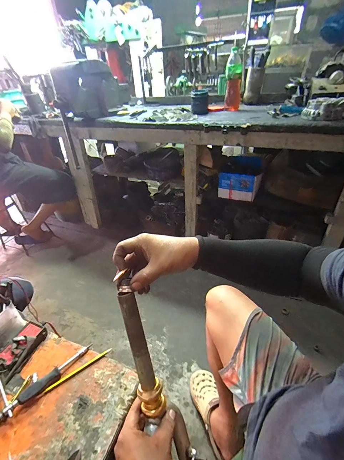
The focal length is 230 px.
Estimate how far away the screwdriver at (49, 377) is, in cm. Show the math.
Opposite edges: (16, 400), (89, 348)
Physical size across the view ≈ 20.4 cm
Size in the image = √((89 - 16)² + (400 - 348)²) = 90 px
Depth = focal length × physical size / size in the image = 230 × 20.4 / 90 = 52.1 cm
